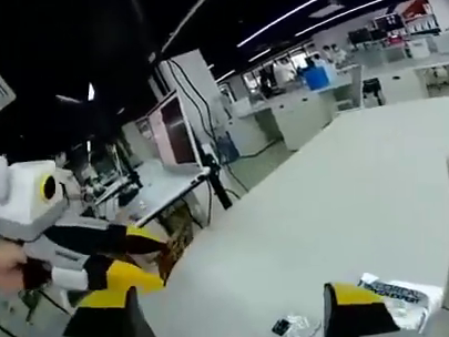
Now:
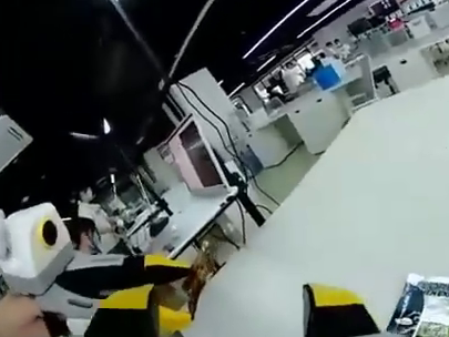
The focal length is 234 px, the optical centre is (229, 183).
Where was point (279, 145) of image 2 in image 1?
[258, 137]
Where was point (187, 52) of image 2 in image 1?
[183, 31]
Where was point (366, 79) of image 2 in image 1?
[355, 86]
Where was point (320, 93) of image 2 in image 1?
[307, 93]
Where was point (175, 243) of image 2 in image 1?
[142, 214]
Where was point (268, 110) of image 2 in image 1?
[253, 100]
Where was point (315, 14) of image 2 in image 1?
[317, 17]
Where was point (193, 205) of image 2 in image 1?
[164, 180]
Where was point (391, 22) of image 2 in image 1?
[393, 38]
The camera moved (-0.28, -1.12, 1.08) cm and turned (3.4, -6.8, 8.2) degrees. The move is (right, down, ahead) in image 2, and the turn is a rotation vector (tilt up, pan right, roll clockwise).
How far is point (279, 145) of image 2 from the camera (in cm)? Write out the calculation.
Same point in image 1: (258, 137)
Lens distortion: small
With the camera's turn undone = (258, 137) rotated by (-3.4, 6.8, -8.2) degrees = (280, 145)
Shift in x = 280 - 279 = 1 px, too small to triangulate
Depth by eye ≈ 390.5 cm
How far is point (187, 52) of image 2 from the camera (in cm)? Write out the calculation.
Same point in image 1: (183, 31)
Lens distortion: too large to triangulate
Depth by eye ≈ 409.1 cm
